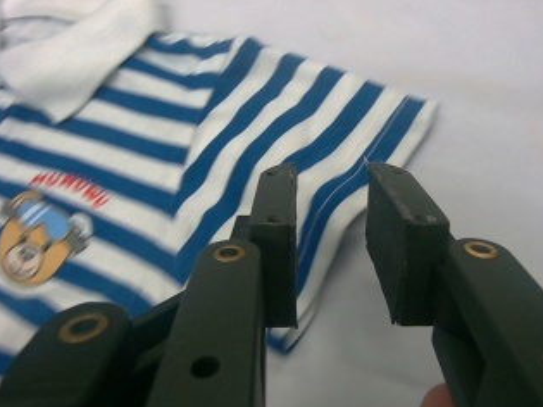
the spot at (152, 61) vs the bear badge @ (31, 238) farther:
The spot at (152, 61).
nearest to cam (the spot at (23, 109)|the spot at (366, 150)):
The spot at (366, 150).
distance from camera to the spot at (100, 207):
15.7 centimeters.
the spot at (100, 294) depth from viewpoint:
14.0 centimeters.
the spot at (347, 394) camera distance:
10.9 centimeters.
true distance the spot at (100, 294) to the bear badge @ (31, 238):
4.2 centimeters.
